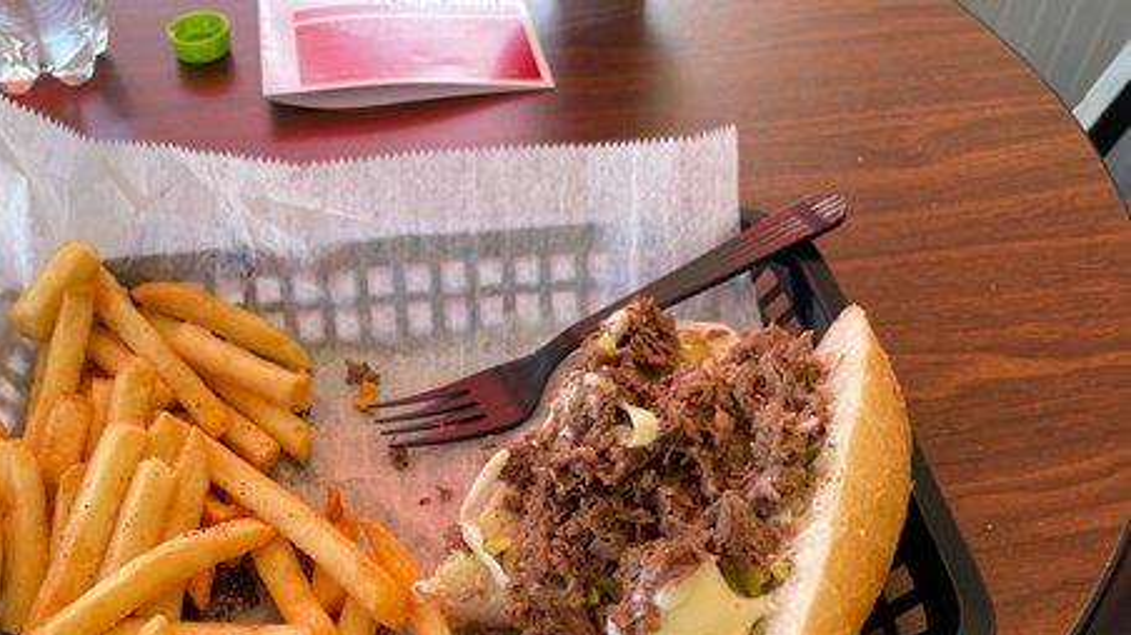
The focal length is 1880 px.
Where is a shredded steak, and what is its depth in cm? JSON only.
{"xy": [664, 481], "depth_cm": 49.9}
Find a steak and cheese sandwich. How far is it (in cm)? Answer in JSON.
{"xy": [686, 516], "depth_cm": 49.0}
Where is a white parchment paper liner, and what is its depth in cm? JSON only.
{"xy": [319, 281], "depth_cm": 60.7}
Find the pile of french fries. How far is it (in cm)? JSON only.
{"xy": [166, 523], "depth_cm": 52.0}
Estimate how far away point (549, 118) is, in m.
0.652
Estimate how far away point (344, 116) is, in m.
0.664
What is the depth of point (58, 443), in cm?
53.4
